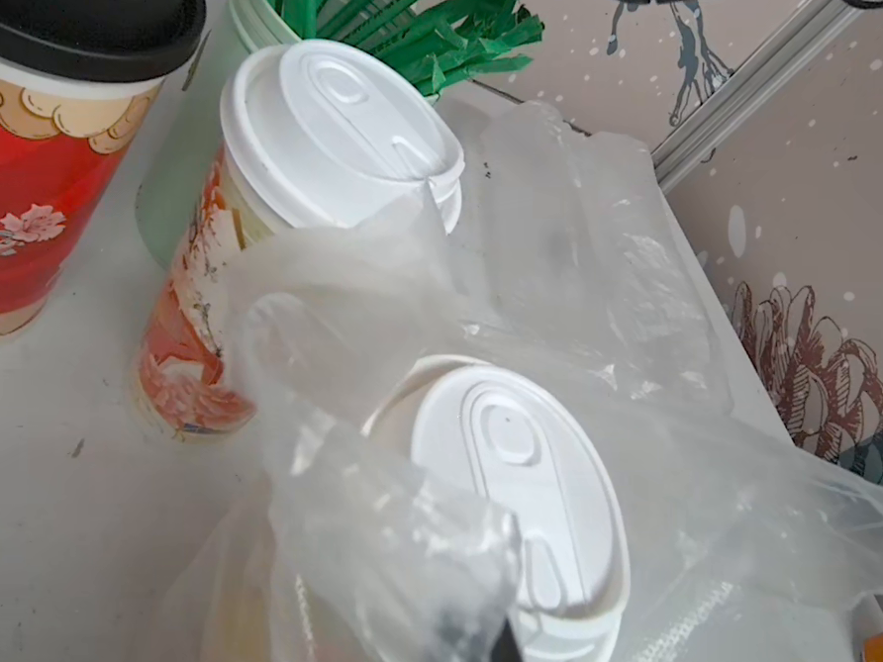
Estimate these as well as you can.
teleop here, will the white lid at column 334, row 136 fit between the pads at 2 inches open? Yes or no?
=> no
